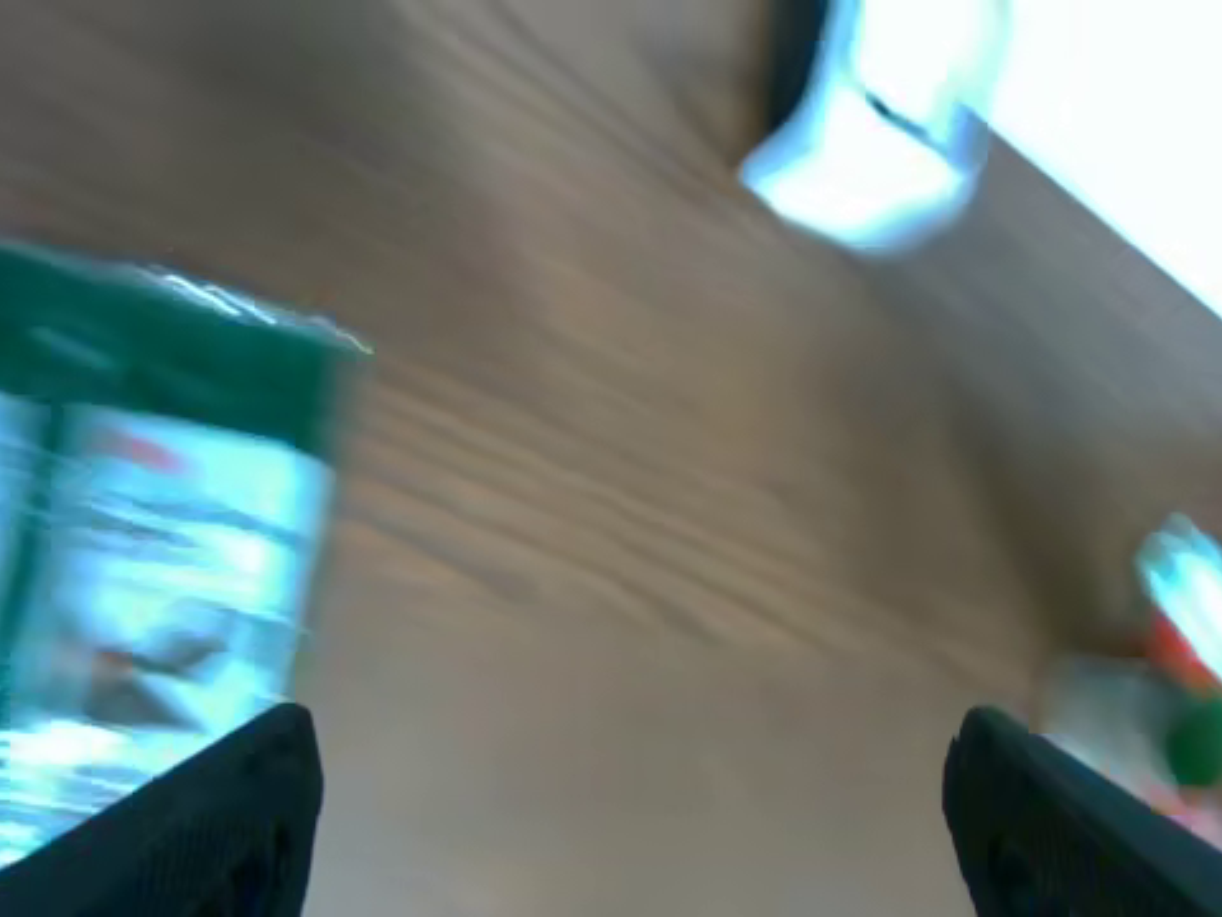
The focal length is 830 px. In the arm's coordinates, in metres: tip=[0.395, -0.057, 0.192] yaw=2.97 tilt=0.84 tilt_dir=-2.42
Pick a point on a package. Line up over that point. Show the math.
Package: pixel (75, 431)
Where the gripper would land: (258, 649)
Error right in the picture ≈ -0.053 m
Error up in the picture ≈ 0.060 m
Picture right, in the arm's axes = (cos(yaw), sin(yaw)) = (cos(2.97), sin(2.97)) = (-0.985, 0.171)
Picture up, in the arm's axes = (-sin(yaw), cos(yaw)) = (-0.171, -0.985)
Move = error right * picture right + error up * picture up = -0.053 * (-0.985, 0.171) + 0.060 * (-0.171, -0.985) = (0.042, -0.068) m
Goal = tip + move = (0.395, -0.057) + (0.042, -0.068) = (0.437, -0.125) m
Distance to move = sqrt(0.042^2 + (-0.068)^2) = 0.080 m
Lined up before moving (within 0.02 m)? 0.080 >= 0.02, so no
